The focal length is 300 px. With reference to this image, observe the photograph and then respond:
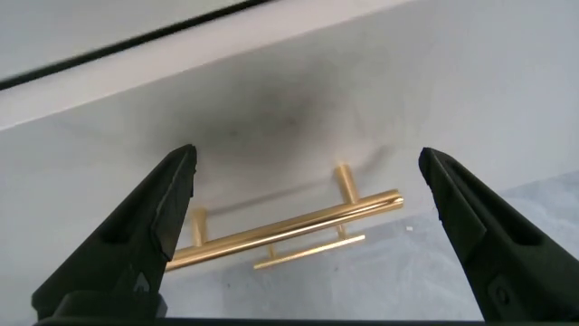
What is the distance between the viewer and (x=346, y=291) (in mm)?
564

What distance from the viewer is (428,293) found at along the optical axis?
0.533 metres

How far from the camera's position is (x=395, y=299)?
54.0cm

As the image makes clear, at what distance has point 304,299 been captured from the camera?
0.570 metres

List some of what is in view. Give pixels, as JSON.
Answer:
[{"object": "brass handle", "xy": [289, 233]}]

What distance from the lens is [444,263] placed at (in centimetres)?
54.0

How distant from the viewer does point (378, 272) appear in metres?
0.553

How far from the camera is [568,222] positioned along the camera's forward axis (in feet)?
1.757
